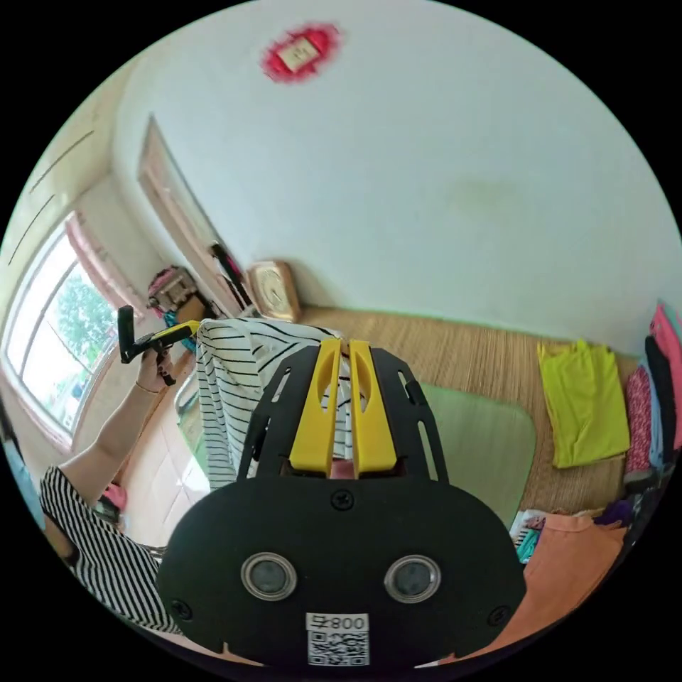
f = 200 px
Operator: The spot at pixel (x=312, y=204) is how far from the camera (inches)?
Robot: Approximately 24.7 in.
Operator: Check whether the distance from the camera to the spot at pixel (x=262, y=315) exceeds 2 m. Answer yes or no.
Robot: No.
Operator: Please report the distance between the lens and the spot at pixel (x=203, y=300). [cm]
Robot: Approximately 224.3 cm.
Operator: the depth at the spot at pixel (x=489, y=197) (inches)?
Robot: Approximately 13.5 in.
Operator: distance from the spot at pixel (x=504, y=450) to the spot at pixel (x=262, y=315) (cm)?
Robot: Approximately 136.5 cm.
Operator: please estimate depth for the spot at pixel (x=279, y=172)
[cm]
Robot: Approximately 55.9 cm.
